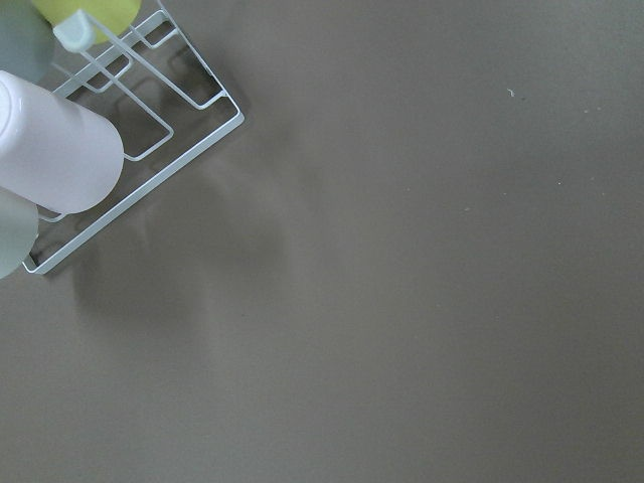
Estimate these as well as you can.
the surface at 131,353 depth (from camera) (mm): 393
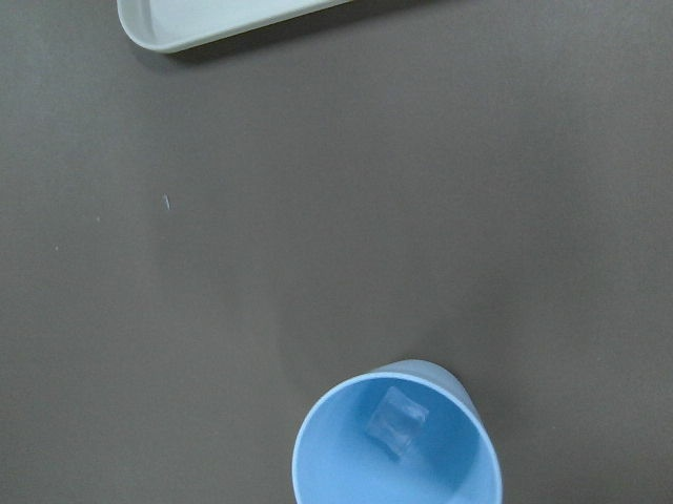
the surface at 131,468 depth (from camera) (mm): 301
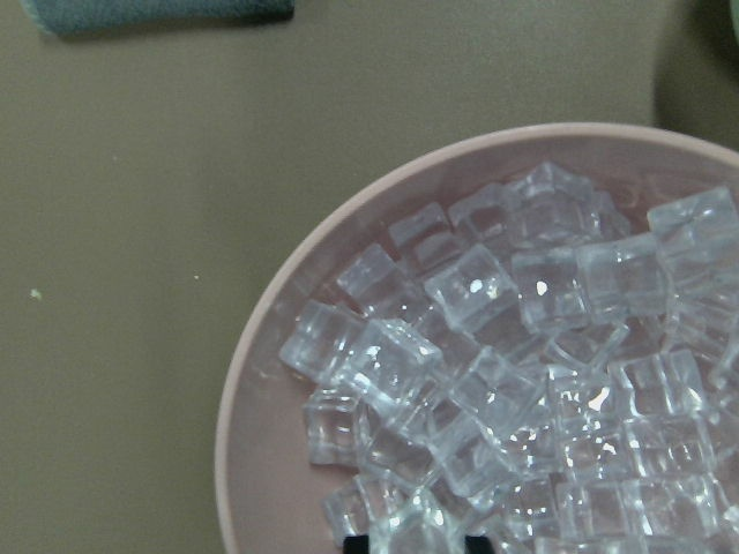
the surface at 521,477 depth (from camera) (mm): 183
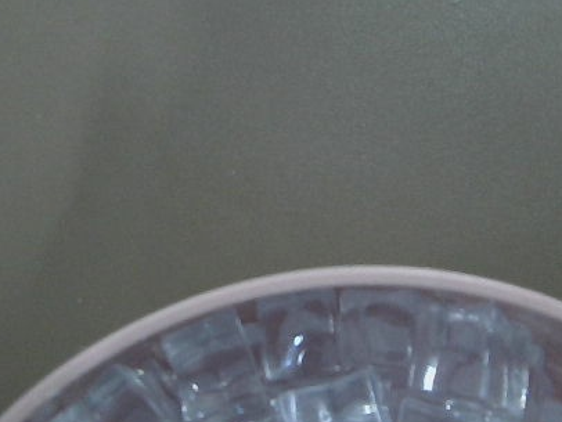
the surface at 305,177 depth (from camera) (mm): 220
